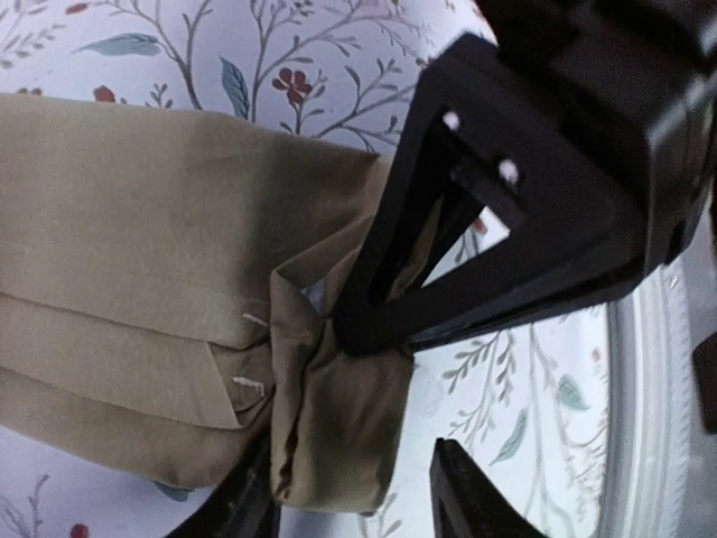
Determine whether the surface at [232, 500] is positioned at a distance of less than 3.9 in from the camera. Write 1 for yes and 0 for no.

1

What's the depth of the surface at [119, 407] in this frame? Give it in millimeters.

82 mm or so.

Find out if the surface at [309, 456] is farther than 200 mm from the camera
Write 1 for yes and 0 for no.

0

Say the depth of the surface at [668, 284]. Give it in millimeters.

239 mm from the camera.

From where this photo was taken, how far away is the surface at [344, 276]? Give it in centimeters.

Close to 11.1 cm.

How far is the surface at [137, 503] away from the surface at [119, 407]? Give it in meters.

I get 0.028 m.

